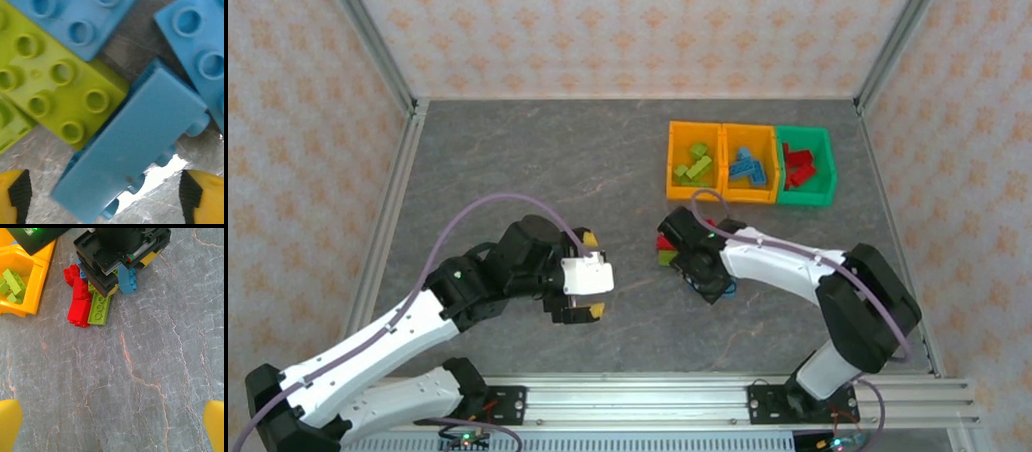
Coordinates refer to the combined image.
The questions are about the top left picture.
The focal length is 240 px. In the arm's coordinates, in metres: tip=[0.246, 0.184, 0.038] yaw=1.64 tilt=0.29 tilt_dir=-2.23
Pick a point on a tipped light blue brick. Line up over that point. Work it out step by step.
Tipped light blue brick: pixel (132, 137)
Going straight down, the gripper lands at: (105, 180)
Error right in the image ≈ 0.011 m
Error up in the image ≈ 0.022 m
Image right, in the arm's axes = (cos(yaw), sin(yaw)) = (cos(1.64), sin(1.64)) = (-0.069, 0.998)
Image up, in the arm's axes = (-sin(yaw), cos(yaw)) = (-0.998, -0.069)
Move = error right * image right + error up * image up = 0.011 * (-0.069, 0.998) + 0.022 * (-0.998, -0.069) = (-0.023, 0.009) m
Target = tip + move = (0.246, 0.184) + (-0.023, 0.009) = (0.223, 0.193) m
Distance to move = sqrt((-0.023)^2 + 0.009^2) = 0.025 m
Already lined up (within 0.02 m)? 0.025 >= 0.02, so no
